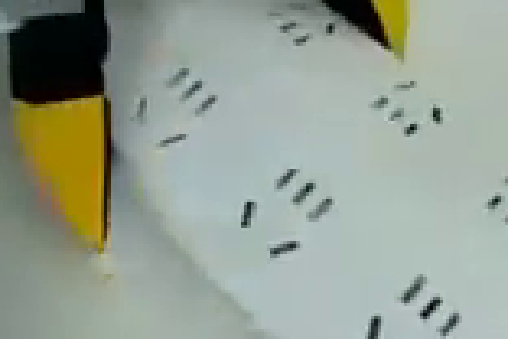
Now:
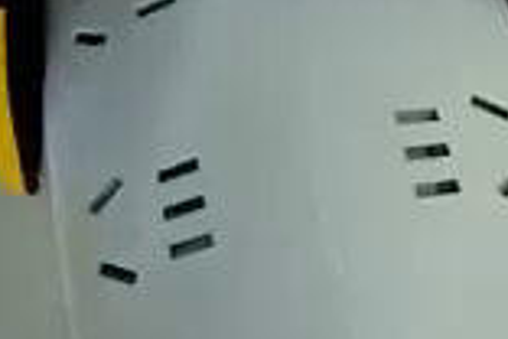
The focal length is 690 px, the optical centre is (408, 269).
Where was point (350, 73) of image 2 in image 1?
[280, 128]
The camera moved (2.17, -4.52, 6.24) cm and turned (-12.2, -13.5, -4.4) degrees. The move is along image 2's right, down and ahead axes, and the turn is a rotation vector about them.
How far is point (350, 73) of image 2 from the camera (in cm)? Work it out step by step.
Match in image 1: (280, 128)
Lens distortion: too large to triangulate
Depth ~ 11.2 cm
